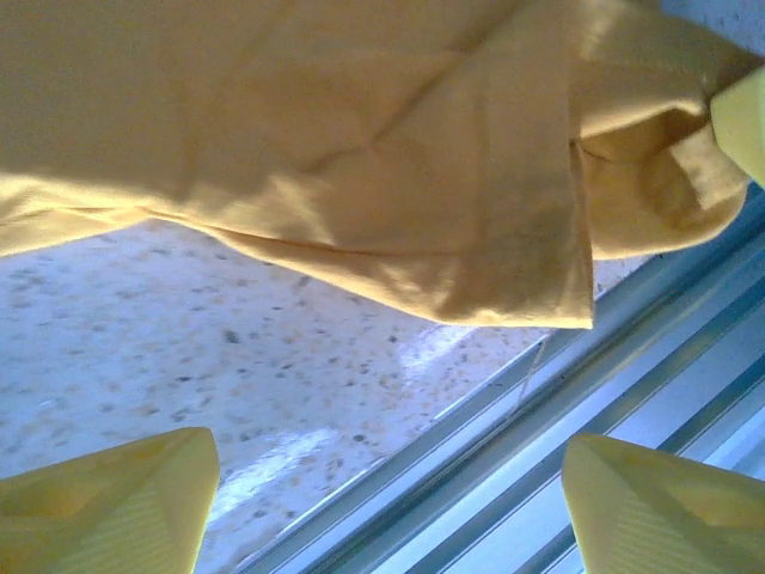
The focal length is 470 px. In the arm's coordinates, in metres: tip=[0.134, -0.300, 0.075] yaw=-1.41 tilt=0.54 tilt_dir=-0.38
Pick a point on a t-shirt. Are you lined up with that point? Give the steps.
T-shirt: pixel (360, 157)
Going straight down, the gripper lands at: (334, 387)
Gap right in the image ≈ 0.004 m
Gap up in the image ≈ 0.071 m
Image right, in the arm's axes = (cos(yaw), sin(yaw)) = (cos(-1.41), sin(-1.41)) = (0.160, -0.987)
Image up, in the arm's axes = (-sin(yaw), cos(yaw)) = (0.987, 0.160)
Move = gap right · image right + gap up · image up = 0.004 · (0.160, -0.987) + 0.071 · (0.987, 0.160) = (0.071, 0.007) m
New position = tip + move = (0.134, -0.300) + (0.071, 0.007) = (0.205, -0.293) m
Distance to move = √(0.071² + 0.007²) = 0.071 m
Lined up (within 0.02 m)? 0.071 ≥ 0.02, so no
